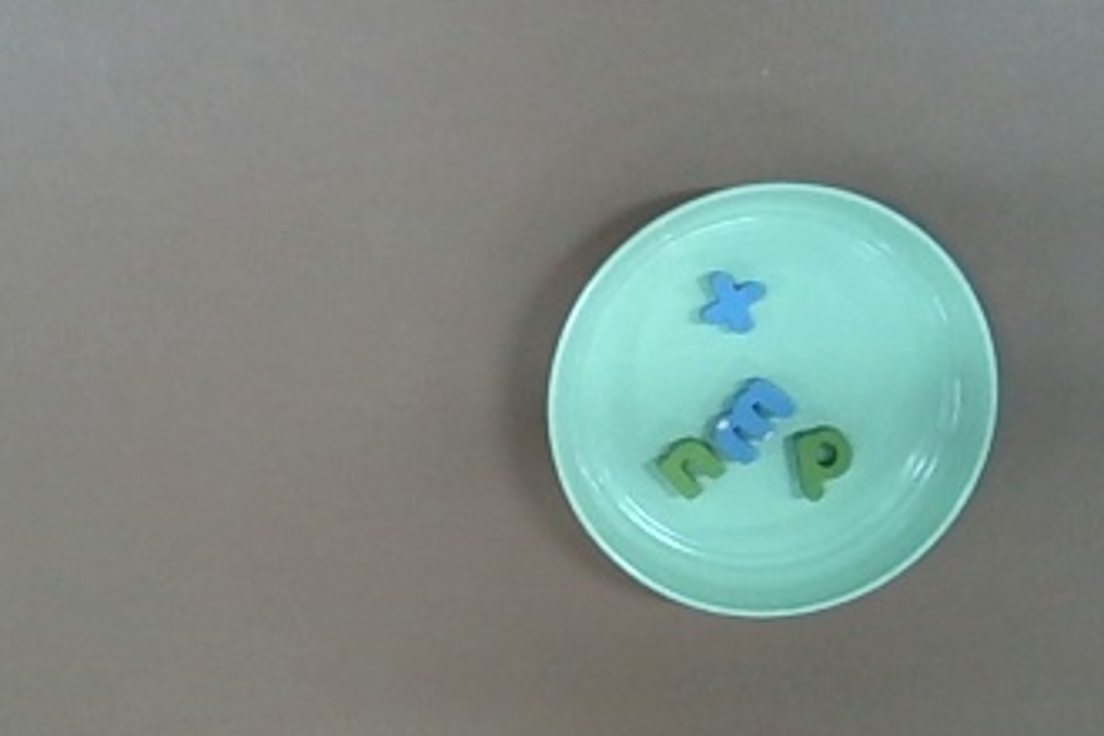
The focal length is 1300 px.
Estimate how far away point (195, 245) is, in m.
0.602
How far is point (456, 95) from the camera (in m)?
0.586
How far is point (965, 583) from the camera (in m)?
0.620
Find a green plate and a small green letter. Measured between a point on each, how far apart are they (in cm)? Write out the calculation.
Green plate: at (864, 322), depth: about 59.3 cm
Small green letter: at (821, 453), depth: about 59.8 cm
Gap in the image plane: about 6.3 cm
Depth gap = 59.8 - 59.3 = 0.5 cm
Distance = sqrt(gap in the image plane^2 + depth gap^2) = sqrt(6.3^2 + 0.5^2) = 6.3 cm
